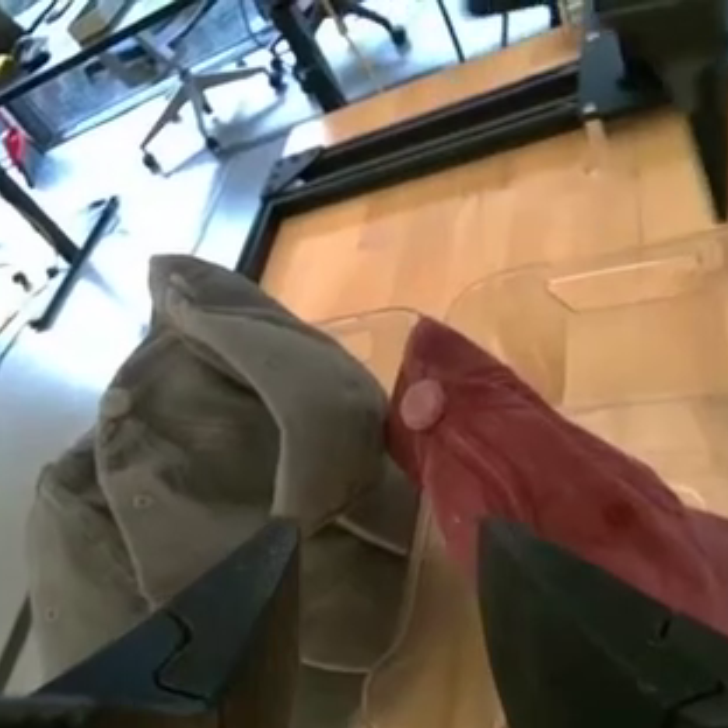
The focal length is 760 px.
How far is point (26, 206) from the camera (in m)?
3.018
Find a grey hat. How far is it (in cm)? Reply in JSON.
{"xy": [211, 493], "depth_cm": 31.9}
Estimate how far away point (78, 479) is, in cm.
34.0
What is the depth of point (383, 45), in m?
2.672
